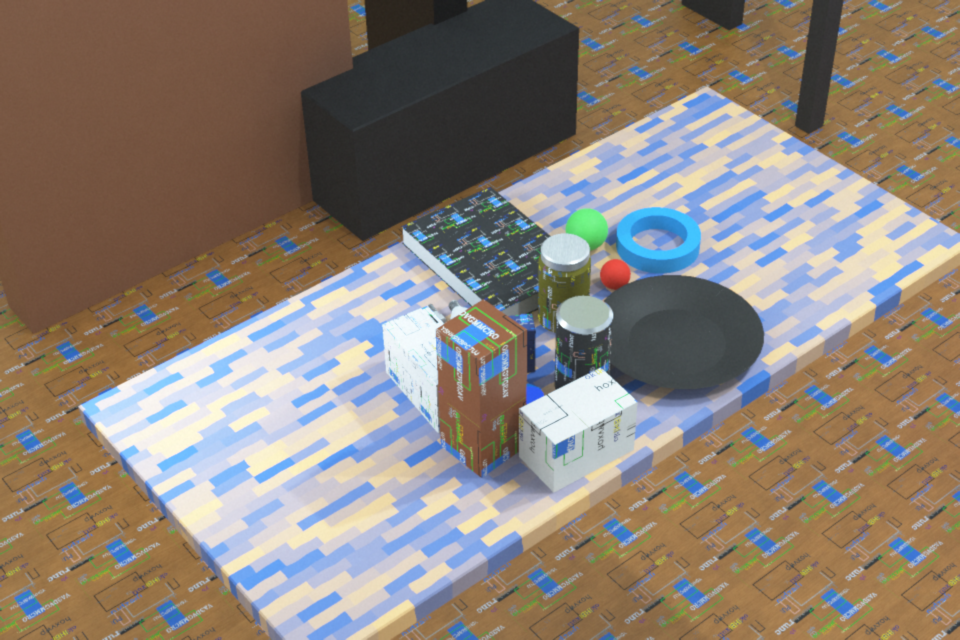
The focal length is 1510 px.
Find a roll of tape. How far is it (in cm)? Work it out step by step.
Location: (654, 257)
Opposite edges: (616, 240), (700, 240)
Size in the image = 700 - 616 = 84 px
True size ≈ 11.1 cm
Depth = focal length * true size / size in the image = 1510 * 11.1 / 84 = 199.5 cm
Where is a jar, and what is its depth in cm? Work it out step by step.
Location: (561, 275)
Opposite edges: (538, 283), (589, 283)
Size in the image = 589 - 538 = 51 px
True size ≈ 6.2 cm
Depth = focal length * true size / size in the image = 1510 * 6.2 / 51 = 183.6 cm
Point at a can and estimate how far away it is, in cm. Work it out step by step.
Location: (582, 339)
Opposite edges: (582, 376), (584, 296)
Size in the image = sqrt((584 - 582)^2 + (376 - 296)^2) = 80 px
True size ≈ 9.4 cm
Depth = focal length * true size / size in the image = 1510 * 9.4 / 80 = 177.4 cm
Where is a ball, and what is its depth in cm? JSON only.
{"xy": [615, 274], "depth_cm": 194.4}
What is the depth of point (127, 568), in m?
2.831
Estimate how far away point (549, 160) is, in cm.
377.4
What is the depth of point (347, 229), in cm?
358.1
